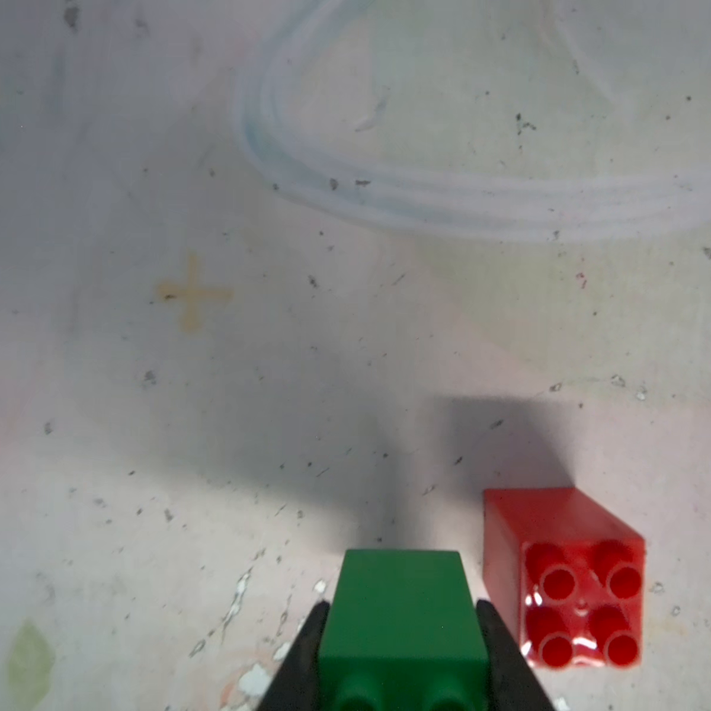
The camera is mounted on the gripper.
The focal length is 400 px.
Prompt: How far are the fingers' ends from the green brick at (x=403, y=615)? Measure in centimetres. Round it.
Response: 2 centimeters

